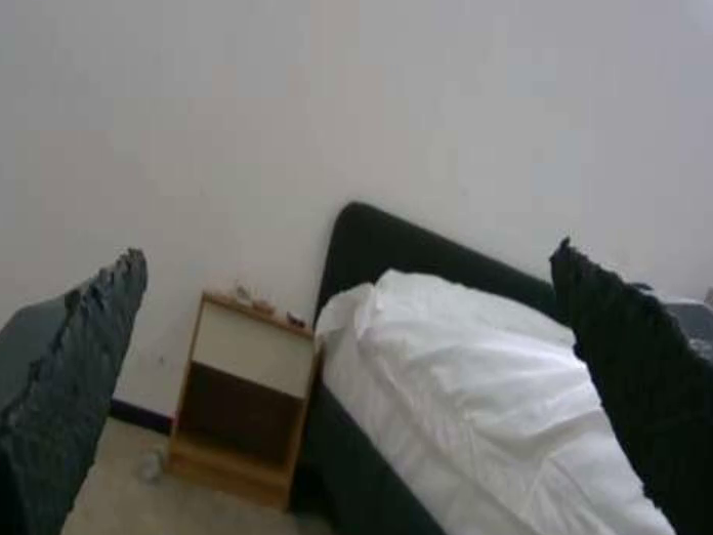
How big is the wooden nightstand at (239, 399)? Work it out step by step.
Actual size: about 39.1 cm
Edge pixels: (182, 386), (304, 414)
Size in the image = sqrt((304 - 182)^2 + (414 - 386)^2) = 125 px
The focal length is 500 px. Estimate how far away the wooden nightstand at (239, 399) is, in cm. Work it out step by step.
Depth = focal length * actual size / size in the image = 500 * 39.1 / 125 = 156.4 cm
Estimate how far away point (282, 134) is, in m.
1.859
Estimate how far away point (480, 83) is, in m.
1.985
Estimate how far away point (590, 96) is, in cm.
207.0
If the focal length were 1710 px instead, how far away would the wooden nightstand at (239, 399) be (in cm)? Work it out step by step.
Depth = focal length * actual size / size in the image = 1710 * 39.1 / 125 = 534.9 cm
